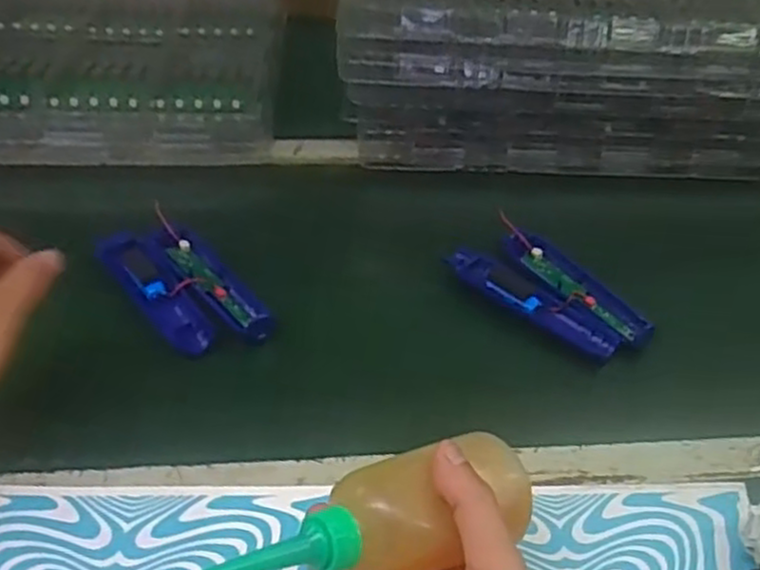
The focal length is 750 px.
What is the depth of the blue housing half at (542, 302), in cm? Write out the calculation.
Endpoints: (451, 254), (615, 353)
Real size ≈ 16.4 cm
Apparent size = √((615 - 451)² + (353 - 254)²) = 192 px
Depth = focal length · real size / apparent size = 750 · 16.4 / 192 = 64.1 cm
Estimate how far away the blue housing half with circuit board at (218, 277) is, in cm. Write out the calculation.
Endpoints: (162, 233), (265, 340)
Real size ≈ 12.2 cm
Apparent size = √((265 - 162)² + (340 - 233)²) = 149 px
Depth = focal length · real size / apparent size = 750 · 12.2 / 149 = 61.4 cm
